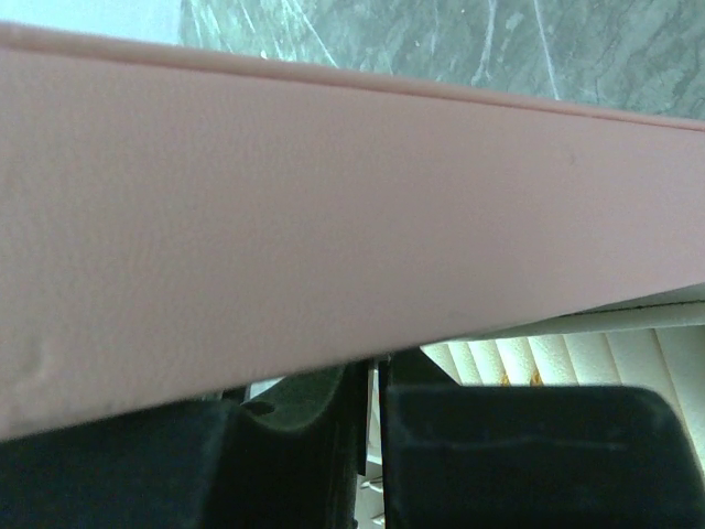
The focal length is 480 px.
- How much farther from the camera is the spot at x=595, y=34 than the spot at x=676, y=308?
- 6.8 cm
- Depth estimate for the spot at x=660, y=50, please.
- 14.7 cm
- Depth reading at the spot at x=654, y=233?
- 7.4 cm
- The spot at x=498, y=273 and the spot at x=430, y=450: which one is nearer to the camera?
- The spot at x=430, y=450
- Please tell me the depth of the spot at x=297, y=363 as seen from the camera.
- 4.5 cm
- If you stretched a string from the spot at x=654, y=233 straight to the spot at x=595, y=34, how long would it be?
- 12.5 cm
